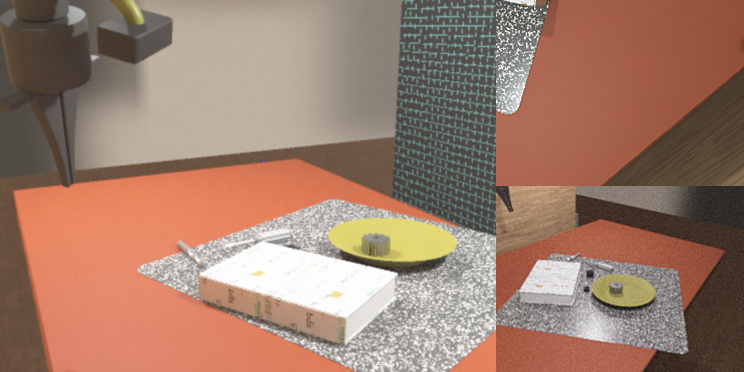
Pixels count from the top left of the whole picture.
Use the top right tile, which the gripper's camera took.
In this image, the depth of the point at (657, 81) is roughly 280mm.
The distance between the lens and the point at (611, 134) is 301mm.
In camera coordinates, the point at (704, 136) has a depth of 618mm.
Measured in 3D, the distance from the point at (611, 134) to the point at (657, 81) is 71mm.
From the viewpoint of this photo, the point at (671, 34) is 266mm away.
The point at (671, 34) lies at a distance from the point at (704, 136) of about 396mm.
